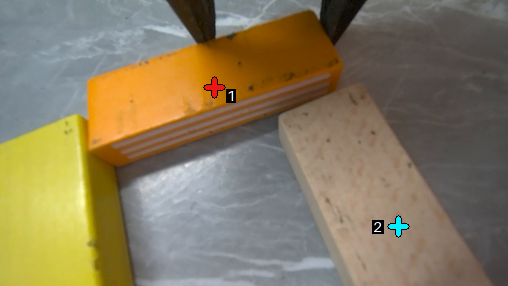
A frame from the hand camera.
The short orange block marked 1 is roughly 3.0 cm across.
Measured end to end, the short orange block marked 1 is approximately 8.6 cm.
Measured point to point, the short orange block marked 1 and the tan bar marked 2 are 6.6 cm apart.
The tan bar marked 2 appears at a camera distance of 5.7 cm.
